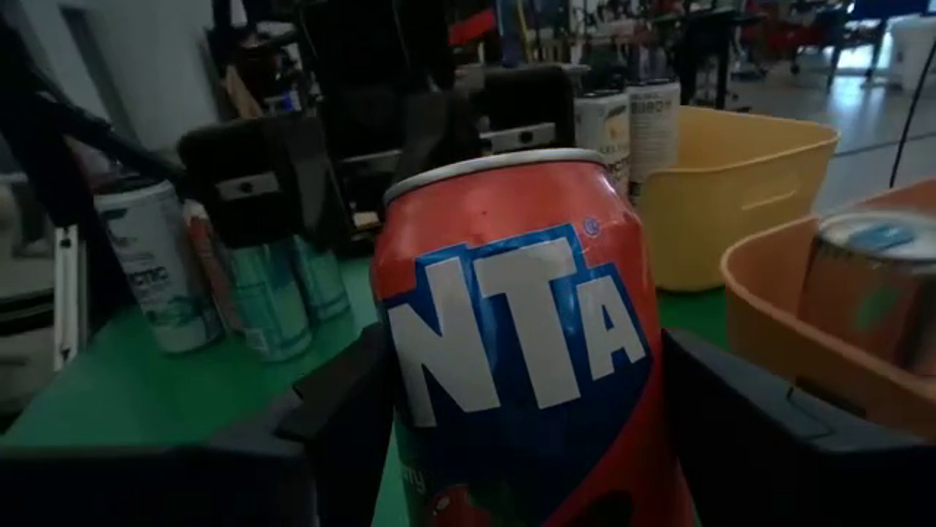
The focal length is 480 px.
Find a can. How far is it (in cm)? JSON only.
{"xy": [515, 294], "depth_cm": 8.1}
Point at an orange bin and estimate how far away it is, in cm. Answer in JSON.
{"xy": [859, 382], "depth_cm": 15.2}
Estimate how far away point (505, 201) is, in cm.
8.6
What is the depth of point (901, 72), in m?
3.591
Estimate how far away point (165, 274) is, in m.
0.403
